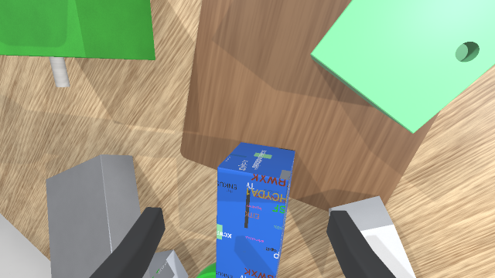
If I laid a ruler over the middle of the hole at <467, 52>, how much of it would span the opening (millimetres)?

8

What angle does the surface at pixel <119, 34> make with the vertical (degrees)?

0

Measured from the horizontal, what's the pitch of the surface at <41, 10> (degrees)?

0

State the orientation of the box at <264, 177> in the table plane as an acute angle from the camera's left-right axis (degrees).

87

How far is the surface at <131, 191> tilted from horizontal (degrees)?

90

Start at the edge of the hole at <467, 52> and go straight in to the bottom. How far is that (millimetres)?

8

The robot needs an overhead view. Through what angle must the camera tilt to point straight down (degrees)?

24

